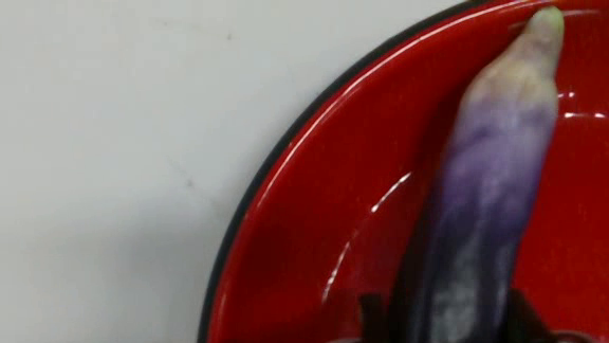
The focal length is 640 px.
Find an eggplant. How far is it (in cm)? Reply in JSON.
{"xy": [455, 280], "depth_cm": 18.2}
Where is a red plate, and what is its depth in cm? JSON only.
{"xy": [320, 228], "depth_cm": 19.8}
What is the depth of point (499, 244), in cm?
17.4
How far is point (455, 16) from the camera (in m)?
0.177
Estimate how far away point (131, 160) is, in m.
0.218
